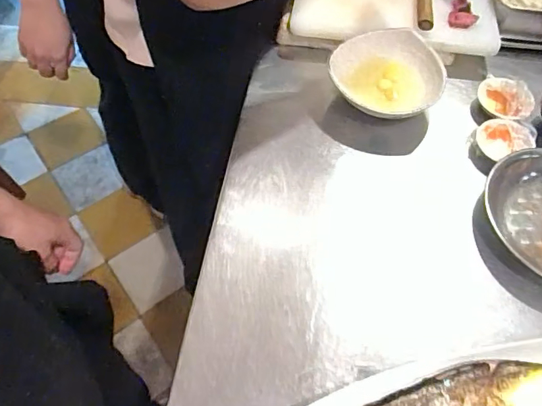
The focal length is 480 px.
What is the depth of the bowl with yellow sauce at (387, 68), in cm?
63.1
